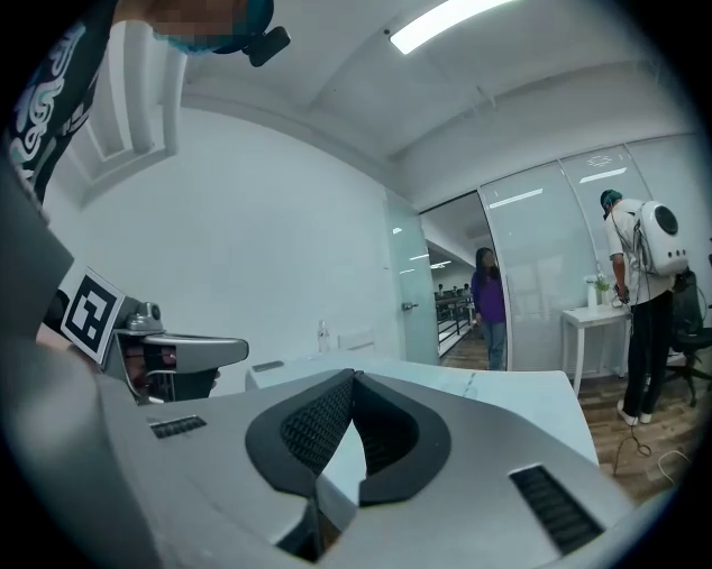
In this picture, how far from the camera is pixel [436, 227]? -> Approximately 229 centimetres.
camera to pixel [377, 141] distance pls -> Roughly 201 centimetres from the viewpoint.
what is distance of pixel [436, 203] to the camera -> Around 206 centimetres.
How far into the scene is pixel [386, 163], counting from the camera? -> Roughly 237 centimetres.
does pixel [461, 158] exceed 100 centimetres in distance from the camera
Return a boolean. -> true
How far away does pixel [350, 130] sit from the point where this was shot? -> It's 175 centimetres away.
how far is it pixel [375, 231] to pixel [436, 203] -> roughly 116 centimetres
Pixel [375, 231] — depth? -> I'd estimate 161 centimetres.
